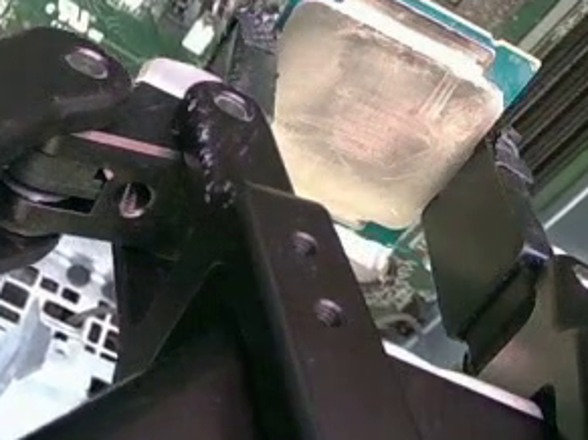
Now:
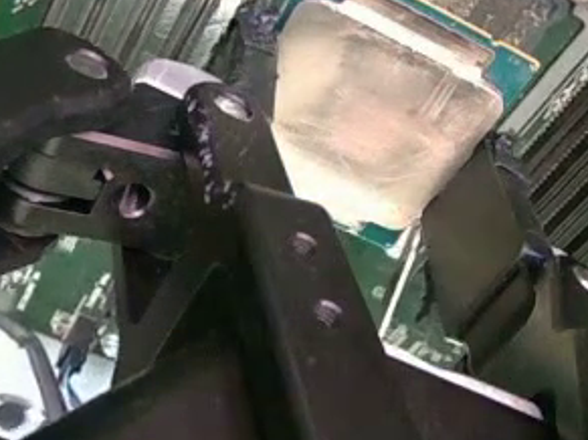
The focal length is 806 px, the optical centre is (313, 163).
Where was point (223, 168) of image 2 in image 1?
on the gripper
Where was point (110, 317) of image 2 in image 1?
hidden
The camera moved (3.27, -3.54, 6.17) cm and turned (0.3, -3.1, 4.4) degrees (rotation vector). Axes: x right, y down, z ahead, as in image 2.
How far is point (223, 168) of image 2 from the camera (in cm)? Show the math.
In image 1: it moves with the camera, so can't triangulate
Depth by eye: about 9.8 cm
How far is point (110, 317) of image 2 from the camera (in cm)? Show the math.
In image 1: hidden, so can't triangulate
Depth by eye: about 24.6 cm
